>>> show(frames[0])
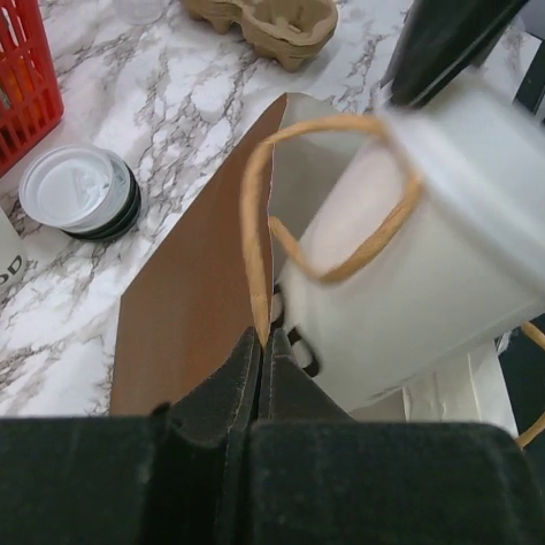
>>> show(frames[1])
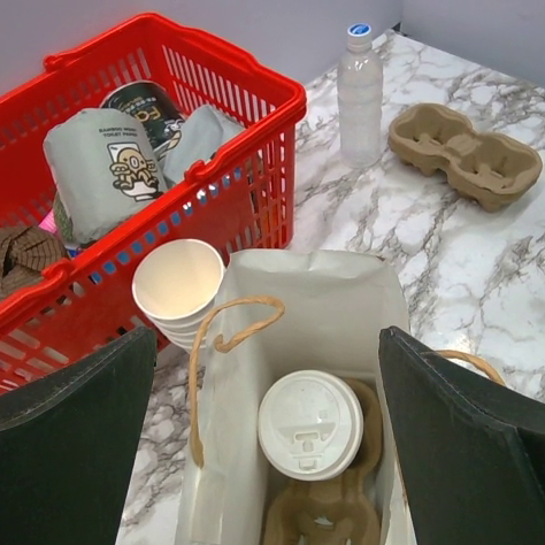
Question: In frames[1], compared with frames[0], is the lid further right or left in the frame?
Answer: right

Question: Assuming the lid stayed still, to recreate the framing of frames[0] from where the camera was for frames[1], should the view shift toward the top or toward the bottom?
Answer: toward the bottom

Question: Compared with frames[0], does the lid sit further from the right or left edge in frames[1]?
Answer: left

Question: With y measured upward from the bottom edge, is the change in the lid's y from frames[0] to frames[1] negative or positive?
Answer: negative

